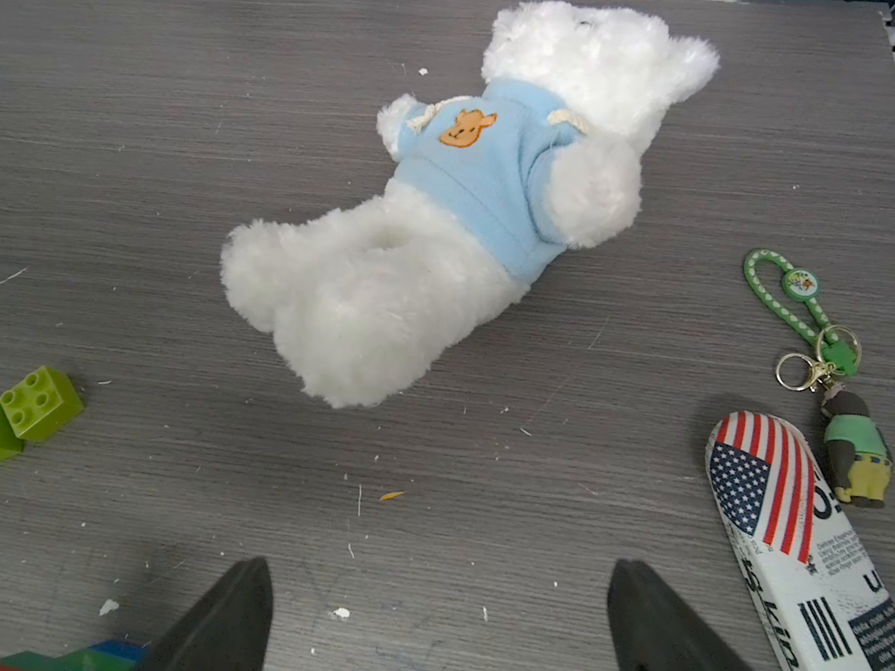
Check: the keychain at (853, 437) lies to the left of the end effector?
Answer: no
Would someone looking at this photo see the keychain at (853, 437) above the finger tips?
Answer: Yes.
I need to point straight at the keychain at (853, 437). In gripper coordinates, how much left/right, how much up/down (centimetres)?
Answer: It's 23.2 cm to the right and 8.9 cm down in the gripper's frame.
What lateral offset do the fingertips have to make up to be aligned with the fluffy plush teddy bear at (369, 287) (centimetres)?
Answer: 3.3 cm to the left, roughly.
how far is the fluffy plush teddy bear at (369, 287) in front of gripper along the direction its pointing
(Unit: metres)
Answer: Approx. 0.107 m.
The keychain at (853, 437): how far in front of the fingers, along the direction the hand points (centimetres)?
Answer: 15.1 cm forward.
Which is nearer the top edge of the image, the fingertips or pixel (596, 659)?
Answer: The fingertips are nearer the top of the image than pixel (596, 659).
